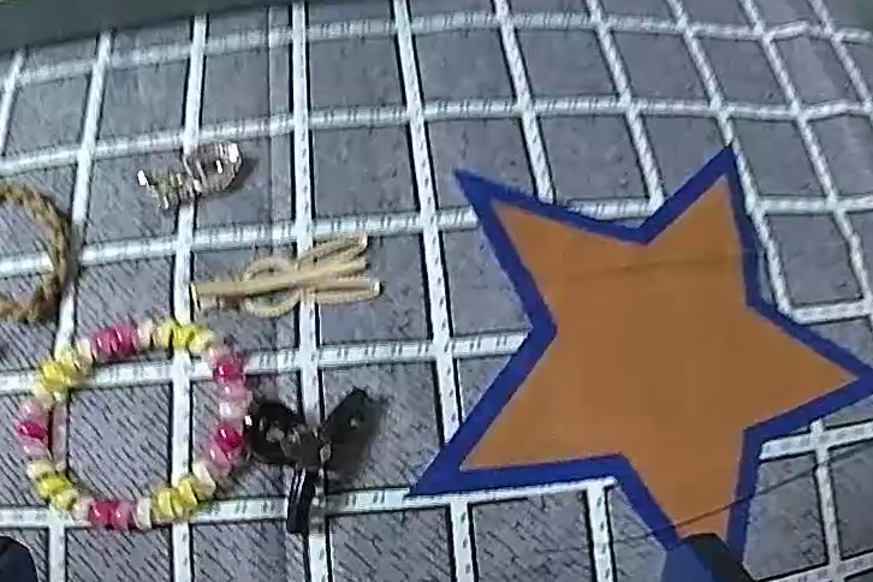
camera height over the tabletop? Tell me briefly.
The camera is at 20.2 centimetres.
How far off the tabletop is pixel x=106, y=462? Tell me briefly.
It's 0.0 centimetres up.
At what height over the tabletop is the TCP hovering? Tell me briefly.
The tips are 6.8 centimetres up.
